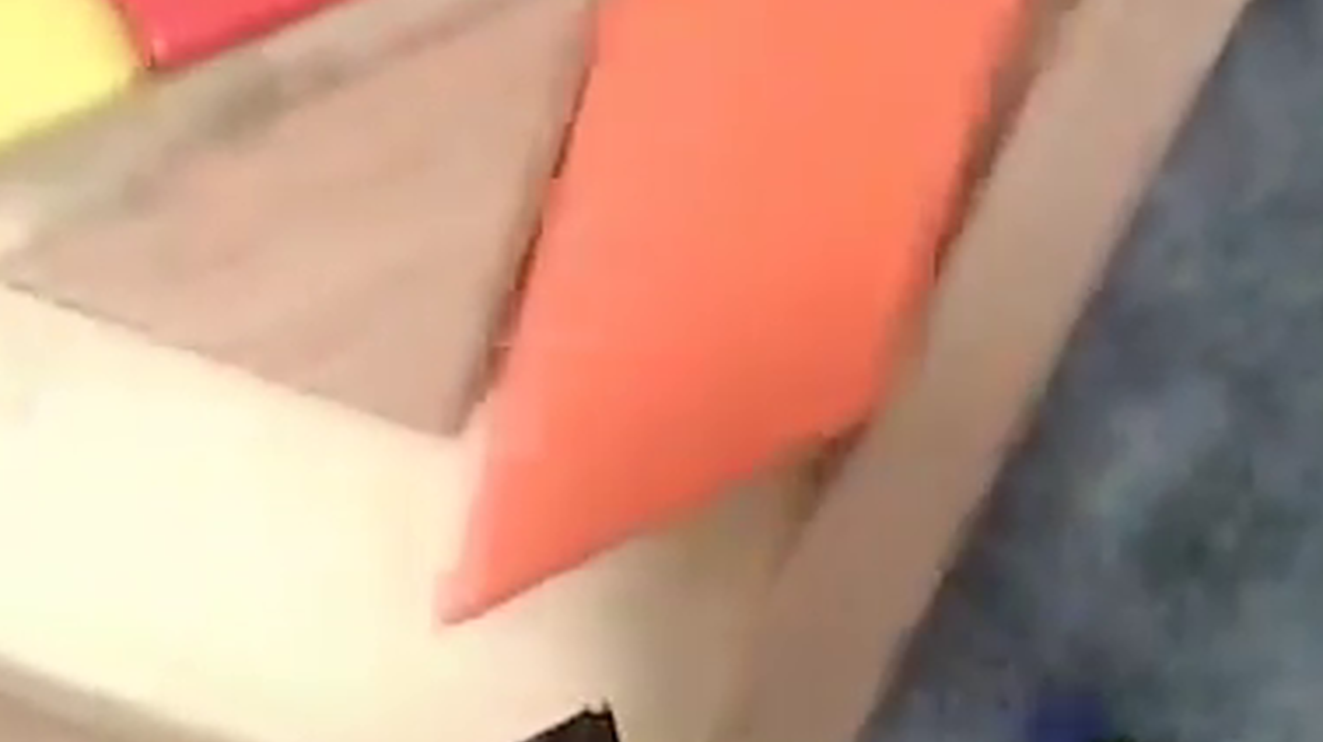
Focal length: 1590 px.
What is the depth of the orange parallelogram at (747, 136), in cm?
10.6
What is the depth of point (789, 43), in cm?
10.2
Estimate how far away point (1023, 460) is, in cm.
11.9
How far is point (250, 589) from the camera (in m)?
0.12
